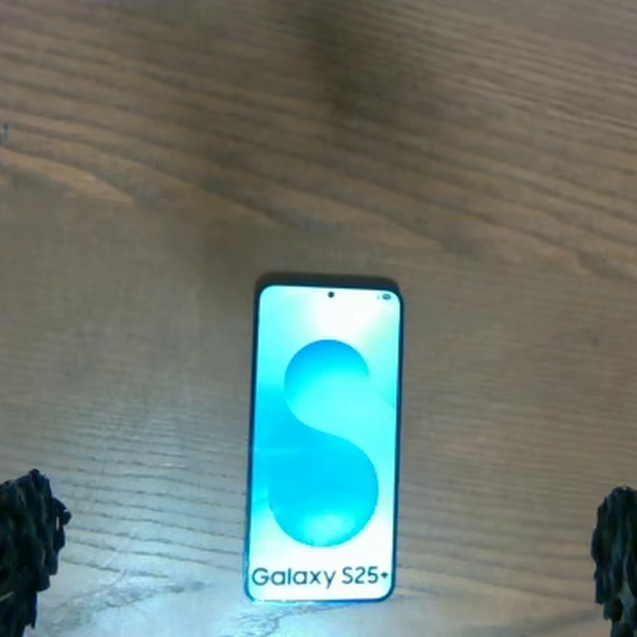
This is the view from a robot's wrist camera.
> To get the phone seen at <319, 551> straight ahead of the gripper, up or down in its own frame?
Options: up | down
down
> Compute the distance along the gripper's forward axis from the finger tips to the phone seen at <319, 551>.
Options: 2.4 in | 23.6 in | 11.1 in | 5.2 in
5.2 in
